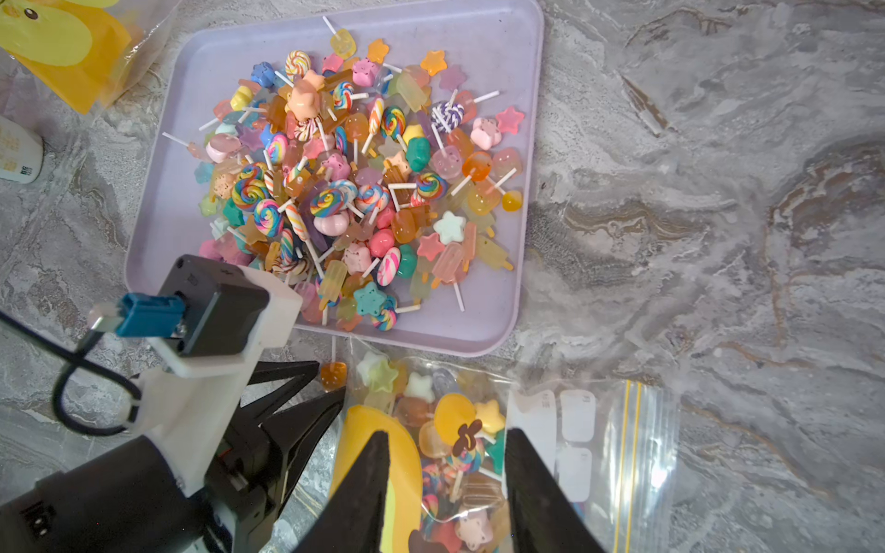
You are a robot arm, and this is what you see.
**Question:** by how far is the lilac tray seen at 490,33 above or below the gripper axis in the wrist cam image
**Answer:** 5.4 in up

**Question:** The lilac tray: still ahead of the fingertips after they advance 20 in in the direction they face? Return a boolean.
**Answer:** False

**Question:** Give the lateral move that would center the gripper on the ziploc bag seen at 600,429.
**Answer:** 3.9 in to the right

**Question:** You're trying to reach the lilac tray. Move left or right?
**Answer:** Right

